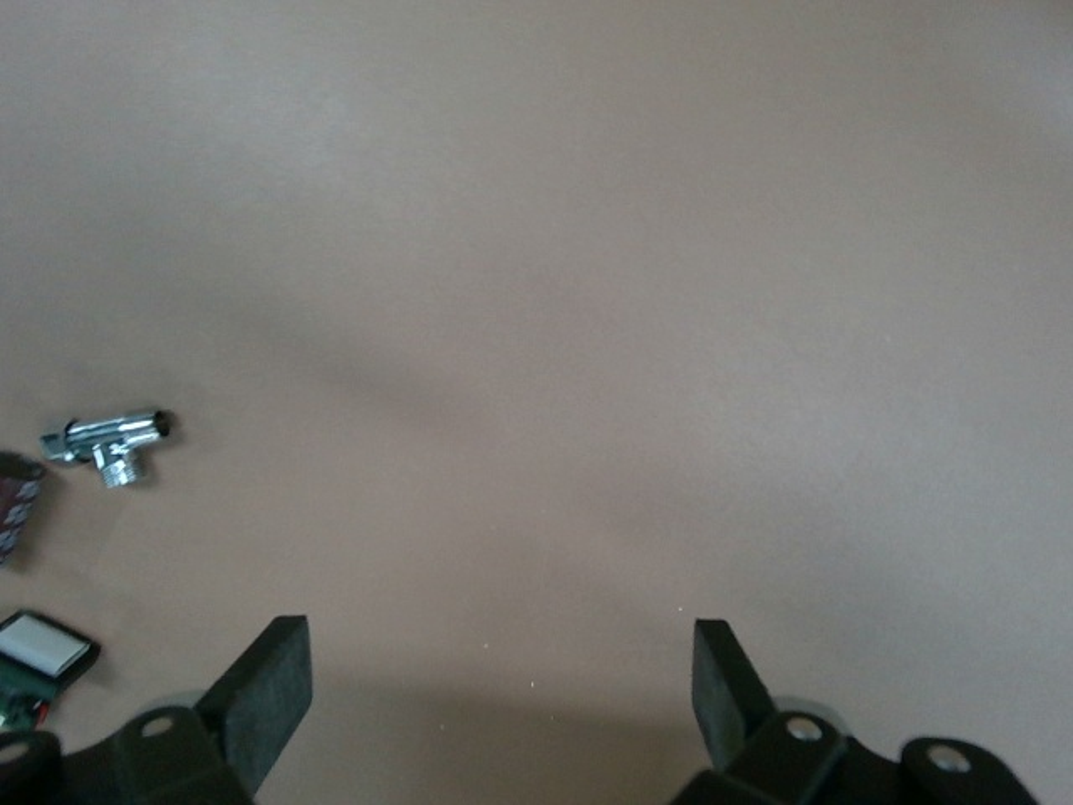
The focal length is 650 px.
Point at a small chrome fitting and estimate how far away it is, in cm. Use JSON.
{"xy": [108, 446], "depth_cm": 33.6}
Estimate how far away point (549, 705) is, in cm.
37.6
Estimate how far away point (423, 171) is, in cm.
33.4
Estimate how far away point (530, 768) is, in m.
0.382
